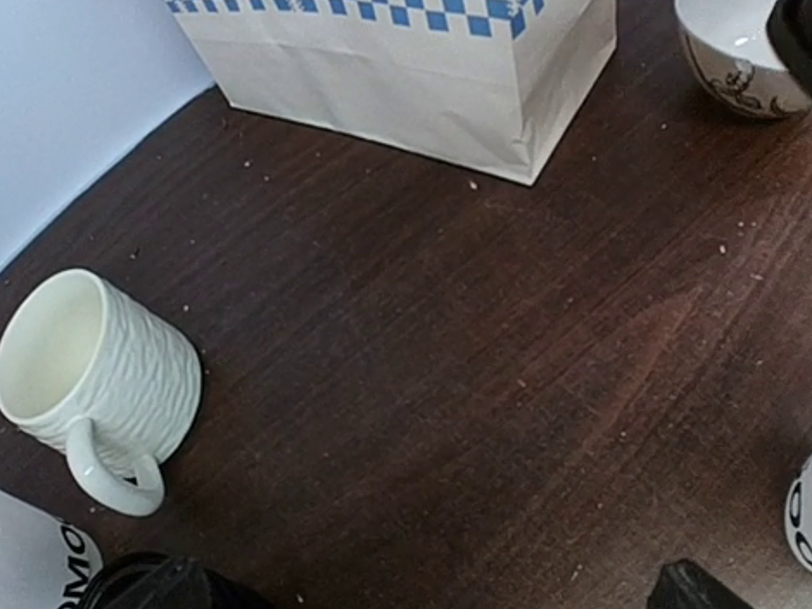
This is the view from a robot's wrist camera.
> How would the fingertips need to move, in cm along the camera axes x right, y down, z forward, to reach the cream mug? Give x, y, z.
(-15.9, -1.5, 15.4)
